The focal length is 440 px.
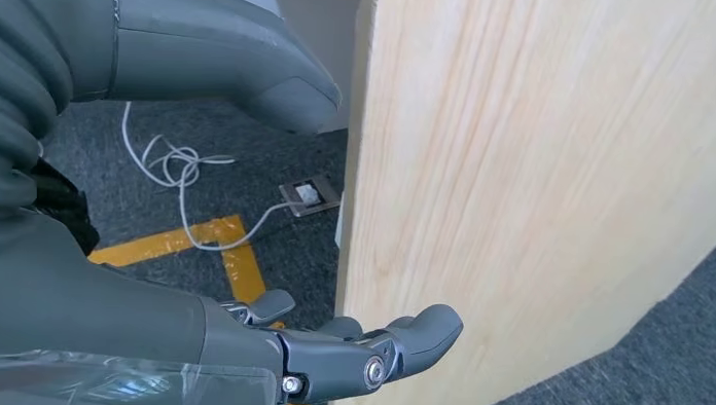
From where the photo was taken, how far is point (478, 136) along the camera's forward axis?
0.234m

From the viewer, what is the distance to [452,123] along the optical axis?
21.9 centimetres

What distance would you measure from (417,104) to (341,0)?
0.789m

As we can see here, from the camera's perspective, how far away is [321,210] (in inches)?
37.38

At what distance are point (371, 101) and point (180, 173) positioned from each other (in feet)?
2.977

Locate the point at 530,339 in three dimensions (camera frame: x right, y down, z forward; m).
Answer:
(0.199, 0.159, 0.517)

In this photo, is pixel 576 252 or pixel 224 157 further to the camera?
pixel 224 157

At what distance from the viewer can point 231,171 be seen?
101.9cm

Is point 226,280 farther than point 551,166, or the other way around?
point 226,280

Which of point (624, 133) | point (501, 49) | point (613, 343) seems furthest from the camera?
point (613, 343)

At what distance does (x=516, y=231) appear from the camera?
1.061ft

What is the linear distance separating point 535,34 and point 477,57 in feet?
0.100

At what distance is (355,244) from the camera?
252 millimetres

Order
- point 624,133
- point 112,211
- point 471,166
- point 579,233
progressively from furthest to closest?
1. point 112,211
2. point 579,233
3. point 624,133
4. point 471,166

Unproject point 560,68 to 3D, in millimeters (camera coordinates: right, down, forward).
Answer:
(101, -67, 224)

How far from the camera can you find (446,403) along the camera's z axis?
554 millimetres

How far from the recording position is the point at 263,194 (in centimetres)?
97.2

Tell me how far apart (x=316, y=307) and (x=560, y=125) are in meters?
0.600

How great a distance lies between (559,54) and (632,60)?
58 mm

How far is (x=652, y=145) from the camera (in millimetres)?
321

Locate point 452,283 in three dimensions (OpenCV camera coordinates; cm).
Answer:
(7.1, 6.1, 33.6)

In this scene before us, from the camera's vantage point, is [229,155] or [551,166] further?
[229,155]

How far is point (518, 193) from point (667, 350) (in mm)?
655
